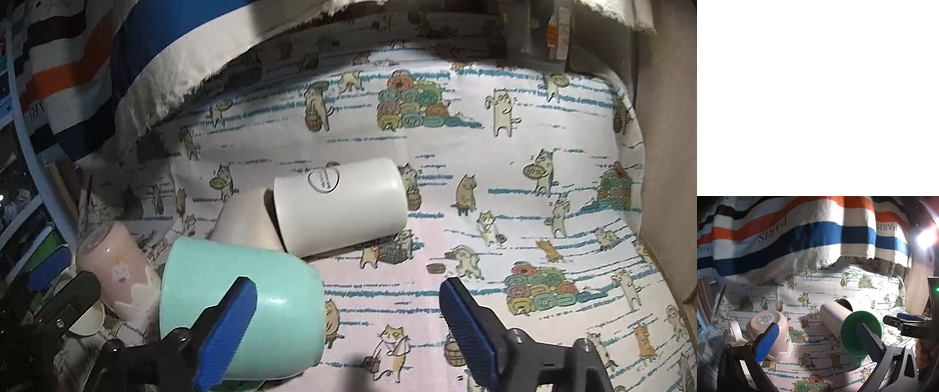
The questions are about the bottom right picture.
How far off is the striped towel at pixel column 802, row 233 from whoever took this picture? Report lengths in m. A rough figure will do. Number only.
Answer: 0.17
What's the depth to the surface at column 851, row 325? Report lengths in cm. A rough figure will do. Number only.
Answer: 18
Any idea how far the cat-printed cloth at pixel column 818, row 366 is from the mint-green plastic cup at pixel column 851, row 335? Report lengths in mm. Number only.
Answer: 95
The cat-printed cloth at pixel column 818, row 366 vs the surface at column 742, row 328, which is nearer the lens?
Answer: cat-printed cloth at pixel column 818, row 366
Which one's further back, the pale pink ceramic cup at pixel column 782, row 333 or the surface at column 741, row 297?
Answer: surface at column 741, row 297
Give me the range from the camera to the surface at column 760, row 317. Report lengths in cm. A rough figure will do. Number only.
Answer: 15
